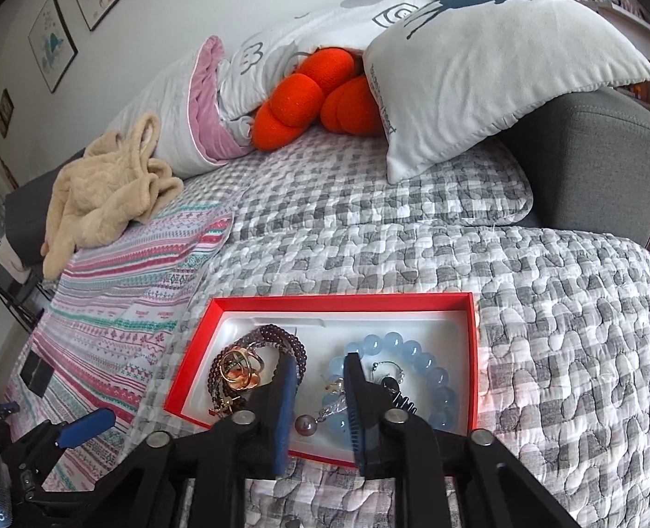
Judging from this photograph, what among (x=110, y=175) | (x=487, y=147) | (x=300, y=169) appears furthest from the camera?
(x=110, y=175)

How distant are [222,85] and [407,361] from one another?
3.025 ft

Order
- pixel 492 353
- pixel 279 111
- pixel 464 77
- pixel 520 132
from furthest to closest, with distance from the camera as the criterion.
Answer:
1. pixel 279 111
2. pixel 520 132
3. pixel 464 77
4. pixel 492 353

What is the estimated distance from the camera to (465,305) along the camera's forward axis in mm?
142

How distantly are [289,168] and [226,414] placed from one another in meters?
0.48

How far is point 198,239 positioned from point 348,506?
18.18 inches

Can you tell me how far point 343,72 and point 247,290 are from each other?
21.59 inches

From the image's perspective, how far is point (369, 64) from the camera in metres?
0.38

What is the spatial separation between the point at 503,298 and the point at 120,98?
1.55m

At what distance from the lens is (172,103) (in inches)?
28.06

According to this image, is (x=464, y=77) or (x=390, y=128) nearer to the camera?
(x=464, y=77)

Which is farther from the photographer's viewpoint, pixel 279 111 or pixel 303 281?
pixel 279 111

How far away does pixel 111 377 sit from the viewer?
0.34m

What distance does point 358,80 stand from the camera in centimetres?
49.7

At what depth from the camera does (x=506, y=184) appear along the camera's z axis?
301 millimetres

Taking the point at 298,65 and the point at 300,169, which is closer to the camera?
the point at 300,169

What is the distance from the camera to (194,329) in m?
0.28

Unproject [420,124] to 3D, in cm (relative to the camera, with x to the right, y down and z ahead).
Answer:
(11.2, -16.7, 29.6)

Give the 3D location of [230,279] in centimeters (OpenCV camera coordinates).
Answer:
(-10.9, 1.6, 31.6)

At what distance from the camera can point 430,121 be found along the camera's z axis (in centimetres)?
28.6

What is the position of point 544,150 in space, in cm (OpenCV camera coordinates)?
(24.6, -13.5, 23.3)

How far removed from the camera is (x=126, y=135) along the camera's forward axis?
2.756 ft

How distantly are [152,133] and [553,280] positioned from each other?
100.8cm
